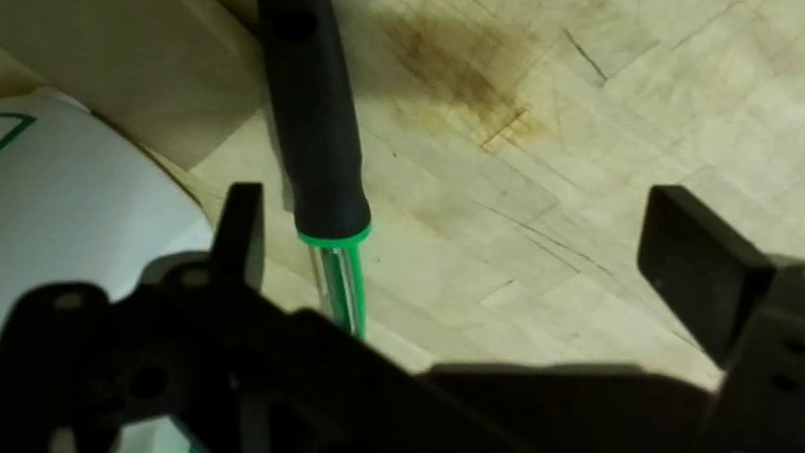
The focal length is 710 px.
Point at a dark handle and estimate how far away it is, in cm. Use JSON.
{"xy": [301, 46], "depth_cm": 22.5}
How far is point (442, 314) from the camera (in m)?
0.330
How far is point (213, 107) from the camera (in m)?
0.271
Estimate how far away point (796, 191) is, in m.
0.247
